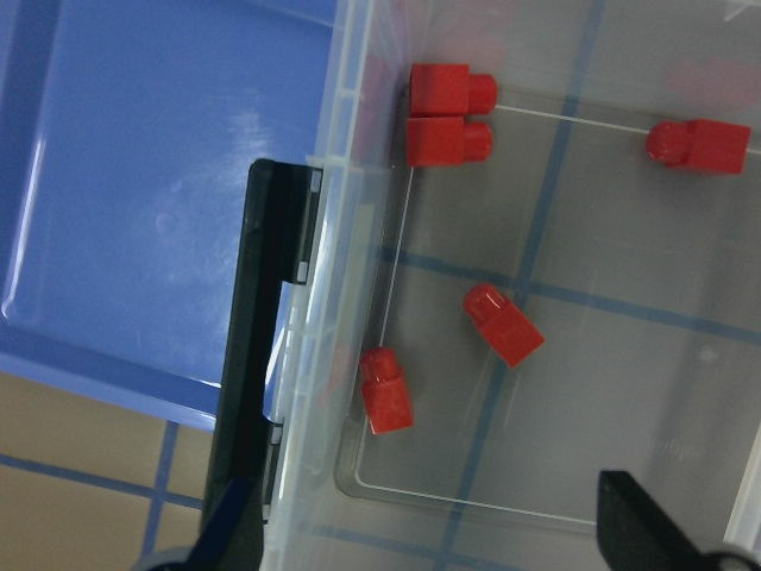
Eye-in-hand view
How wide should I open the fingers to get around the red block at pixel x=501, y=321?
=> 1.2 in.
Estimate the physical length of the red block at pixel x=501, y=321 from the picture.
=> 2.3 in.
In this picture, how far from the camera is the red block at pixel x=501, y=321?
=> 14.6 in.
